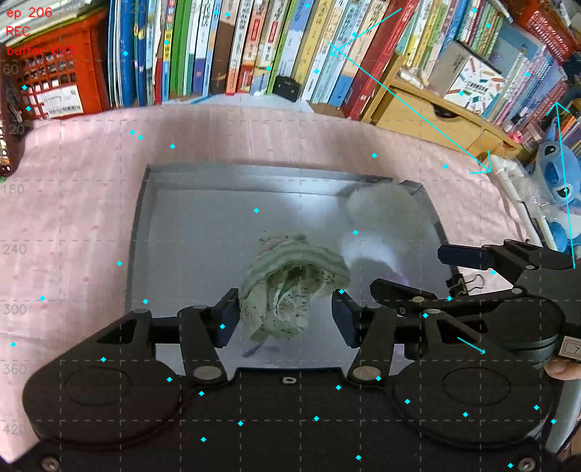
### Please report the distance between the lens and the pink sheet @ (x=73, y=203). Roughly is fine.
20 centimetres

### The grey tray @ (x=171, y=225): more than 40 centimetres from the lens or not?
no

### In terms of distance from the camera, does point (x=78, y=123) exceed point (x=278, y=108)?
no

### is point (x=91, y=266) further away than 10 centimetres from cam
yes

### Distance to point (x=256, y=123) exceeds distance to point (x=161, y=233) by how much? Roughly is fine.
11 centimetres

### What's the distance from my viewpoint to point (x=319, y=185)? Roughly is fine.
26 centimetres

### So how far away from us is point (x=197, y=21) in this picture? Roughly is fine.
23 centimetres

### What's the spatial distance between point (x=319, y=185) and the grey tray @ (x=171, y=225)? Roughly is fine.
15 centimetres

